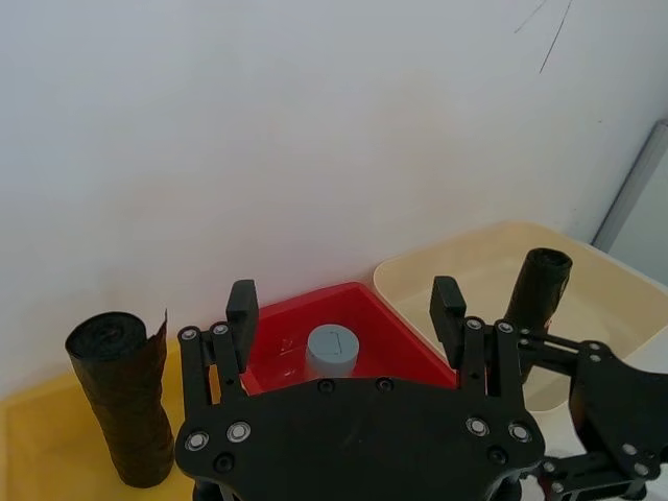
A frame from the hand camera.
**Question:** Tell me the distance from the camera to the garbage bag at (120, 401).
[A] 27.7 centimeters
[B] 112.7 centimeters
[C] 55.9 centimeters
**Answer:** A

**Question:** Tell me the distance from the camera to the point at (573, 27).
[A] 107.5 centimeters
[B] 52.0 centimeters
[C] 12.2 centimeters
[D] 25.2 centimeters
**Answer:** B

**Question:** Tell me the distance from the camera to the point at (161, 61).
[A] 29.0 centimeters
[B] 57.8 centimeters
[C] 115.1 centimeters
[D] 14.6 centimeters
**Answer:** A

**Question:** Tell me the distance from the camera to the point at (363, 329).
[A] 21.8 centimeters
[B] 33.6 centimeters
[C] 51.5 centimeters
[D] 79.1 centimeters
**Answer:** C

